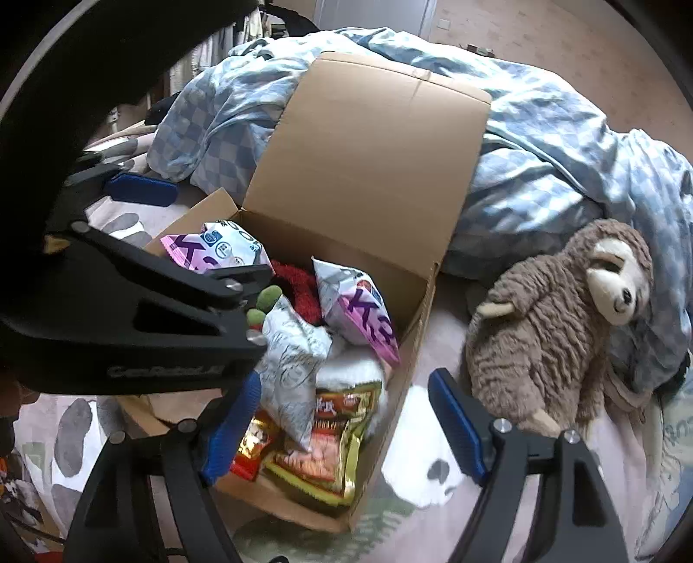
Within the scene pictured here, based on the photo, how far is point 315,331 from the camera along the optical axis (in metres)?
0.191

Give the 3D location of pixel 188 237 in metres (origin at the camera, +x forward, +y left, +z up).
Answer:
(0.205, 0.139, 0.055)

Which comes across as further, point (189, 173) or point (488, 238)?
point (189, 173)

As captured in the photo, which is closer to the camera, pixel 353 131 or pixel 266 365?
pixel 266 365

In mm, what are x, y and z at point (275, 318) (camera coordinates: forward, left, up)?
(209, 54, -16)

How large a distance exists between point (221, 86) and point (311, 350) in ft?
1.159

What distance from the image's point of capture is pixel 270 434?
20.4 cm

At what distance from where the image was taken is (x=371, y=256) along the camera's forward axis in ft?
0.879

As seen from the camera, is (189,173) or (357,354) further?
(189,173)

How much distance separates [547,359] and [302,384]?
0.246m

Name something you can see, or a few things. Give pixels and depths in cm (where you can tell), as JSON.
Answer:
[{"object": "open cardboard box", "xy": [416, 329]}, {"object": "brown sloth plush", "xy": [559, 329], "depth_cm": 21.2}]

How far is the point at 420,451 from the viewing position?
0.229m

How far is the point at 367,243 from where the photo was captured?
0.870 ft

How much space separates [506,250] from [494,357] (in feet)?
0.503

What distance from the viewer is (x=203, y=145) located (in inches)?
11.61

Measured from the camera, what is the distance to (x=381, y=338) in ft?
0.767

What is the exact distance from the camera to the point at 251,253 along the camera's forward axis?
0.777 ft

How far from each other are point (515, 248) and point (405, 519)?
33.2cm
